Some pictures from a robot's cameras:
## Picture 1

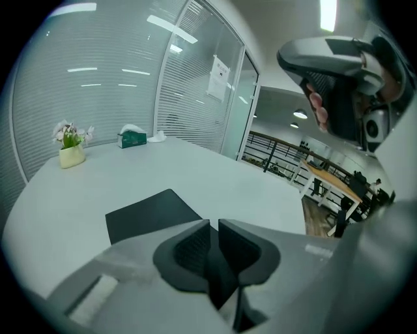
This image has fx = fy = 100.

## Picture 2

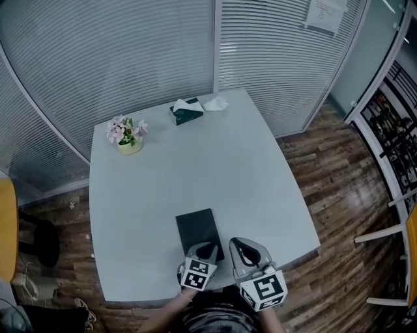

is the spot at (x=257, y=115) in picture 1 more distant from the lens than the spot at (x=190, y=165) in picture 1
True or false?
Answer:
true
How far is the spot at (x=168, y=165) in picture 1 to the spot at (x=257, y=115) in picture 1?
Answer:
466.6 centimeters
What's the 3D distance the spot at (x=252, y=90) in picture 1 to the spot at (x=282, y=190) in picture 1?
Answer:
214.2 centimeters
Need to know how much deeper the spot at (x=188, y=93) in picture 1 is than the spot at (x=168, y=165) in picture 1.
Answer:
39.4 centimeters
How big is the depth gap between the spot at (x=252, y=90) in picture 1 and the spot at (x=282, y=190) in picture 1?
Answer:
124.2 centimeters
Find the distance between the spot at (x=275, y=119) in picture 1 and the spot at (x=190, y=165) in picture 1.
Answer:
446.1 centimeters
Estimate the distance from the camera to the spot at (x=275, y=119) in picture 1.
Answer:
330.7 centimeters
